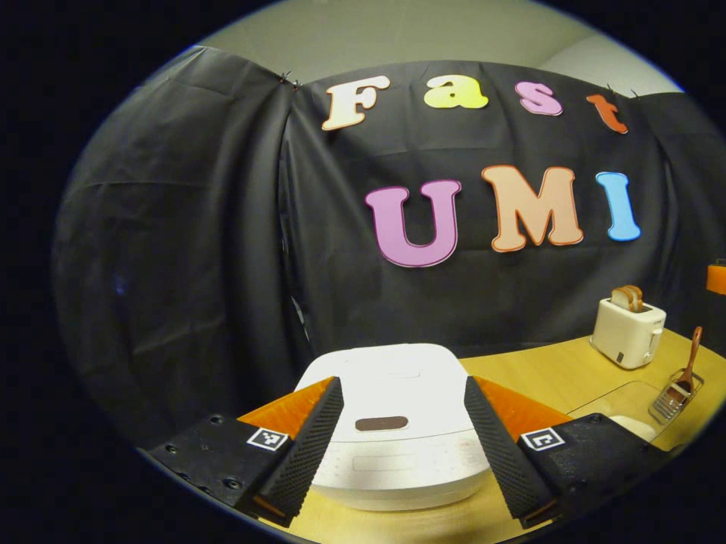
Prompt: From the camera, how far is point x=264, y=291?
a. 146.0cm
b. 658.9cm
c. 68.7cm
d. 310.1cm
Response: c

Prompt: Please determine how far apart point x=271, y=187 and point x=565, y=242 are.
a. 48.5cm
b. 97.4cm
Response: b

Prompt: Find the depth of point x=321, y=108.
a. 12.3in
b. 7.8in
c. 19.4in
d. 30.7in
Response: d

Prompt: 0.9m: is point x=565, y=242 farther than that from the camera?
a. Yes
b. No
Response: b

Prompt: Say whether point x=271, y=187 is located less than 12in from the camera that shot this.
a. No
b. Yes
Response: a

